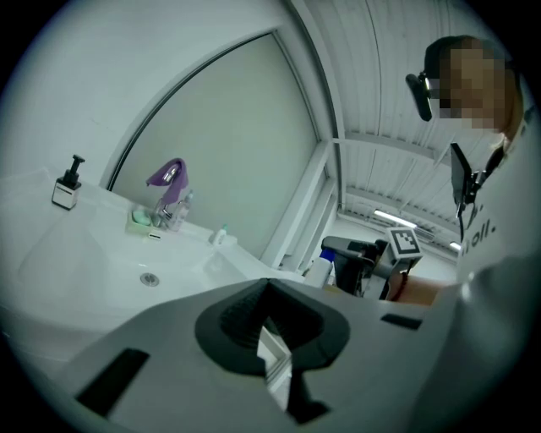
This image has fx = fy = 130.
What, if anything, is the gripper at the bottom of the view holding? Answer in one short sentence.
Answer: It doesn't appear to be holding anything.
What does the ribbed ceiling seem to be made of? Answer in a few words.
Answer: Corrugated metal sheets
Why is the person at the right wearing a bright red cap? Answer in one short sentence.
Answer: The headwear on the person at the right is dark, not bright red.
Estimate the camera's range to the purple tap at 168,178. Report lengths in centimetres. Just the number.
Answer: 31
Which of pixel 260,235 or pixel 154,164 is the shorter distance from the camera?
Answer: pixel 154,164
